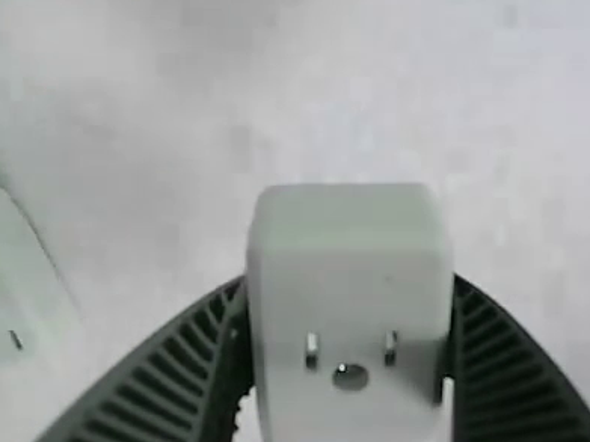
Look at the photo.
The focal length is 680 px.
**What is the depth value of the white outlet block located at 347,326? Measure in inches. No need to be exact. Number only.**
4

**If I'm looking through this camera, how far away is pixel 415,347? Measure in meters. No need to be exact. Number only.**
0.11

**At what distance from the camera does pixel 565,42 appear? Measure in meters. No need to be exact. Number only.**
0.18

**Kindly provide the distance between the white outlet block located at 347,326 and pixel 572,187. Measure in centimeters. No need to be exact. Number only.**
12

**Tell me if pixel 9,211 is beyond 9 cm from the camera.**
Yes

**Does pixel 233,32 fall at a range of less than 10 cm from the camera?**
No

